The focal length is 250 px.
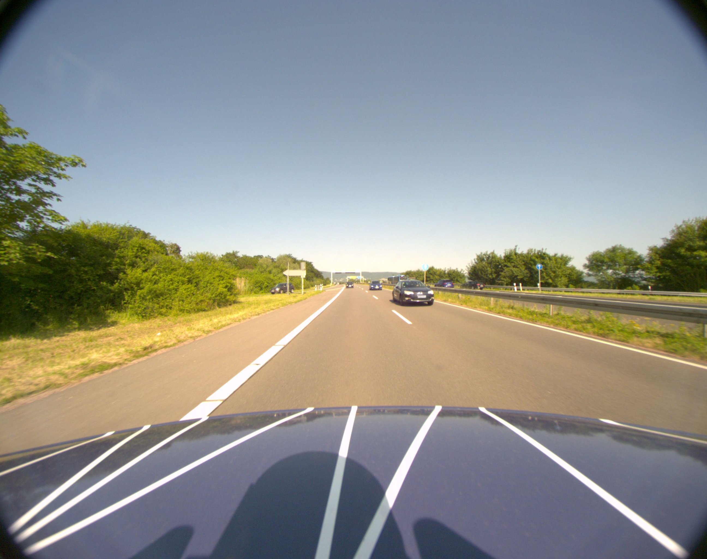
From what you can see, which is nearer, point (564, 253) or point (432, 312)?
point (432, 312)

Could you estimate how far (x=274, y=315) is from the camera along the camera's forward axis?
1250cm

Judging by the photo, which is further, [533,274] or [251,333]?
[533,274]

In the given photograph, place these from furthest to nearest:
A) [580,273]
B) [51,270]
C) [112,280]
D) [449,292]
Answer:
[580,273] > [449,292] > [112,280] > [51,270]

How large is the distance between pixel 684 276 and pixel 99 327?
53614 mm

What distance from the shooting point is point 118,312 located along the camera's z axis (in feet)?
40.0

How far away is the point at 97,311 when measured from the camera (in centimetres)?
1187

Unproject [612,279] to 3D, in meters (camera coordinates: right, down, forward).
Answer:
(32.89, -0.39, 31.68)

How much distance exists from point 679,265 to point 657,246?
3.64 meters

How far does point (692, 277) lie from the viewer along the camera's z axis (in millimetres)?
26995

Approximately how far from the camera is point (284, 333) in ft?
26.5

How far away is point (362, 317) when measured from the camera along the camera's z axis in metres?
11.3

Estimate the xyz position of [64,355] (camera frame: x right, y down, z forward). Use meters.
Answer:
(-8.03, 2.01, 6.86)

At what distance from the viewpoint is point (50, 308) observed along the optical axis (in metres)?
11.4

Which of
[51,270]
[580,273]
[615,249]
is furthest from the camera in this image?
[580,273]

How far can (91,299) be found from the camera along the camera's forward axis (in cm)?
1211

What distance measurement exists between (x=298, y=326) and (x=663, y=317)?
32.0 ft

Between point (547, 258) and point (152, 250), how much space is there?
49.3 metres

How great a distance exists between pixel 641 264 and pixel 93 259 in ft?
159

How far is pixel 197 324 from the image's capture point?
1134cm

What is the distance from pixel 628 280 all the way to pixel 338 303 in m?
40.4

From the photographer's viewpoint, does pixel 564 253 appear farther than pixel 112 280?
Yes

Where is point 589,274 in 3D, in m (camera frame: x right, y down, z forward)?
(32.38, -1.10, 34.35)
